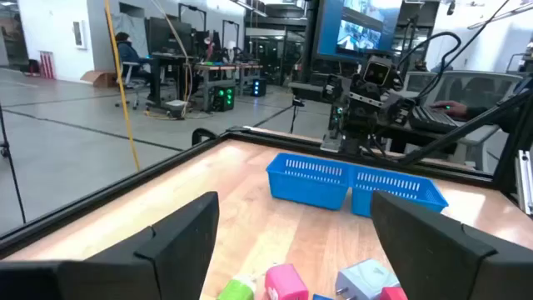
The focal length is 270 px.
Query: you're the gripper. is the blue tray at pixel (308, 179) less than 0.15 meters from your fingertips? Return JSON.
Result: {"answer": false}
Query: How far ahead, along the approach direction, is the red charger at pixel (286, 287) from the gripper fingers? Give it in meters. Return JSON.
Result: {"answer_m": 0.109}
